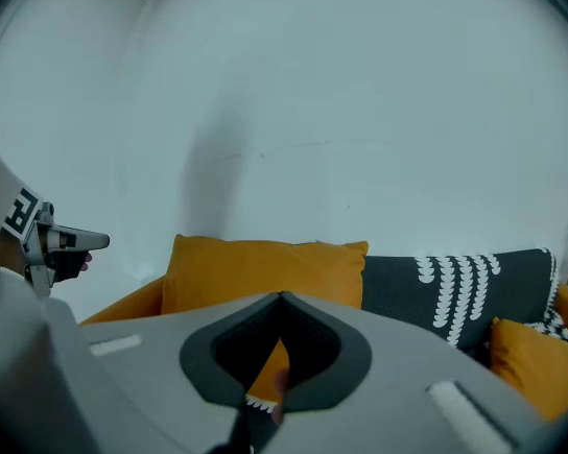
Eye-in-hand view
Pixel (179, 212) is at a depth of 22 inches.
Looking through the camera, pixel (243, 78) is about 14 inches away.
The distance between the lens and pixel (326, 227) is 16 inches.
